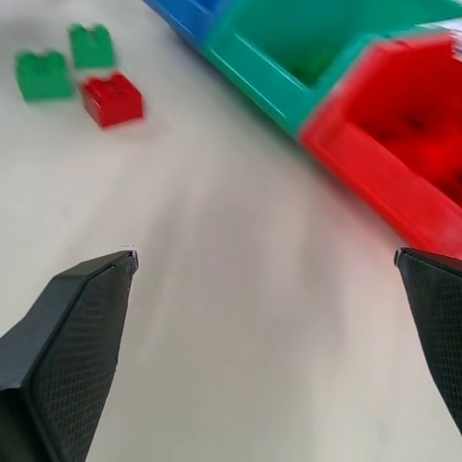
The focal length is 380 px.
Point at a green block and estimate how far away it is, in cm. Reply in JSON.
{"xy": [89, 43], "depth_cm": 29.6}
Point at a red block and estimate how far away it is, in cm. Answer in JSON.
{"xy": [112, 100], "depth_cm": 25.0}
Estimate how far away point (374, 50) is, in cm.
20.9
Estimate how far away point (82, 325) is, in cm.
6.9
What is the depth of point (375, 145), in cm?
20.9
